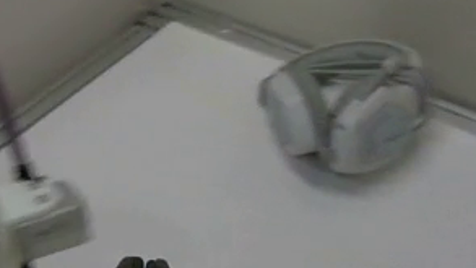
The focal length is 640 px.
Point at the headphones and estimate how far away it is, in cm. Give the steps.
Location: (346, 103)
Opposite edges: (275, 133), (427, 82)
Span in pixels = sqrt((427 - 275)^2 + (133 - 82)^2) = 160 px
True span: about 16.7 cm
Distance = focal length * true span / span in pixels = 640 * 16.7 / 160 = 66.8 cm
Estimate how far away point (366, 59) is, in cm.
71.0
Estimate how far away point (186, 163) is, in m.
0.743
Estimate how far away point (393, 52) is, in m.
0.709
